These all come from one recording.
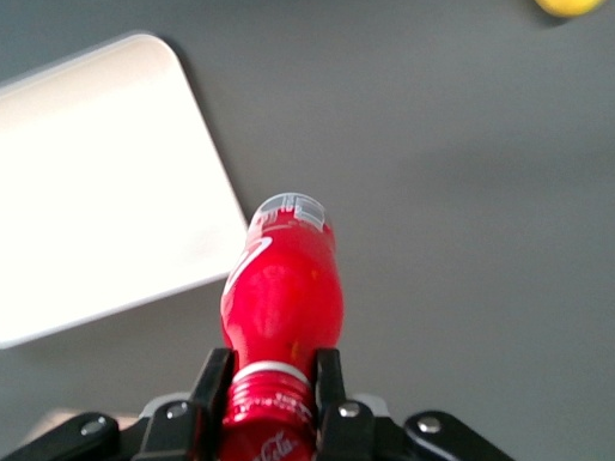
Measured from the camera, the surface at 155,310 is 53.1 centimeters away.
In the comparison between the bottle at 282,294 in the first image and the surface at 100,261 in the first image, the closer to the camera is the bottle at 282,294 in the first image.
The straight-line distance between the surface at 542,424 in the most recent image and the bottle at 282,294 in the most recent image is 55.6 centimeters.
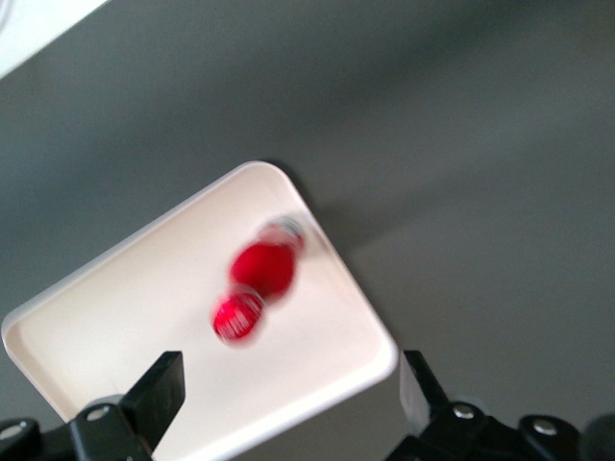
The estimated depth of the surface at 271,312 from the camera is 40.3 centimeters.
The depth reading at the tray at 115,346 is 41.8 centimeters.
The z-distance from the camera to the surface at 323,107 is 36.3 centimeters.
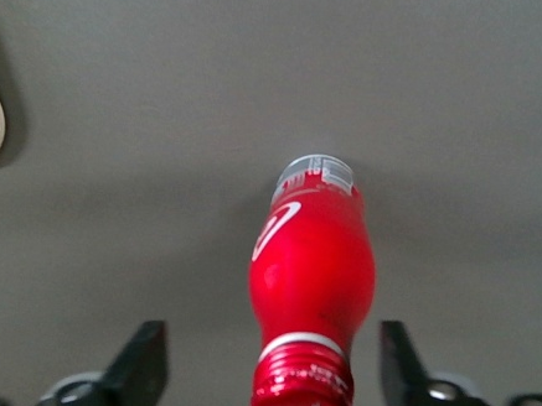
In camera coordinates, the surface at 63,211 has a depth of 30.7 centimeters.
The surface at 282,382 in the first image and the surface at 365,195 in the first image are 37.6 centimeters apart.
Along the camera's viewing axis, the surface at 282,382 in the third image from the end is 12.7 centimeters out.
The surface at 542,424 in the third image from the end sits 57.5 centimeters from the camera.
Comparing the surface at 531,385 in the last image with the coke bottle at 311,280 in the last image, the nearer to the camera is the coke bottle at 311,280 in the last image.
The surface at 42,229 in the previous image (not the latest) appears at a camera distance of 39.8 centimeters.
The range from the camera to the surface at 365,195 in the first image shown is 48.8 centimeters.
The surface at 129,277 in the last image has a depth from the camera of 31.9 centimeters.
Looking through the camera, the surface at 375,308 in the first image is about 52.9 centimeters away.
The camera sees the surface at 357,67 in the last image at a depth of 26.1 centimeters.
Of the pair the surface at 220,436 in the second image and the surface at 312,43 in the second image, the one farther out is the surface at 220,436 in the second image.
